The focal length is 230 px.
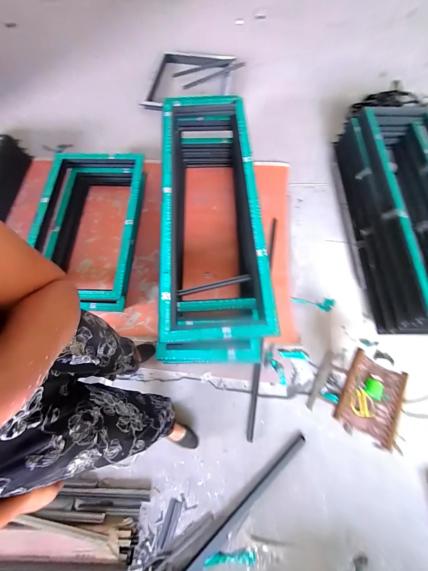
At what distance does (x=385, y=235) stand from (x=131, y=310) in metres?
1.469

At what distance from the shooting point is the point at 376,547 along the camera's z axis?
100.6cm

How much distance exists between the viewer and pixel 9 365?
0.583 ft

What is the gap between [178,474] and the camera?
3.578 ft

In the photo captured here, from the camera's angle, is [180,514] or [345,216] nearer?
[180,514]

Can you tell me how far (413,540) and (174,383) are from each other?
4.180 ft

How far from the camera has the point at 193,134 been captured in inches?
62.68

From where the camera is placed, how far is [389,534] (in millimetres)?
1031

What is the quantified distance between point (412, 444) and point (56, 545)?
1.674 meters

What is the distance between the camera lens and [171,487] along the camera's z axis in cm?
108.1

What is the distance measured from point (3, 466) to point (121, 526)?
38.86 inches

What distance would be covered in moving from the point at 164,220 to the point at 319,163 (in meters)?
1.351

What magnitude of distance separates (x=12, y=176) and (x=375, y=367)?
8.700 ft

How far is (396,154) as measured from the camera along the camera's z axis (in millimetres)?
1624

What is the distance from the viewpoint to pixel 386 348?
126.6cm

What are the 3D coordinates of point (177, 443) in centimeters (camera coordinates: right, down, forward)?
(-17.4, 76.6, 110.8)

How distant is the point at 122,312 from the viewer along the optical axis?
131.3cm

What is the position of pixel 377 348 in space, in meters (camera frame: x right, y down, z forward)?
(0.913, 0.351, 1.275)

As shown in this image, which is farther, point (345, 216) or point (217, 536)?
point (345, 216)

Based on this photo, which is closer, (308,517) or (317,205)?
(308,517)

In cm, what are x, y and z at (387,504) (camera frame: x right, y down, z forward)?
(82.7, 104.3, 109.3)
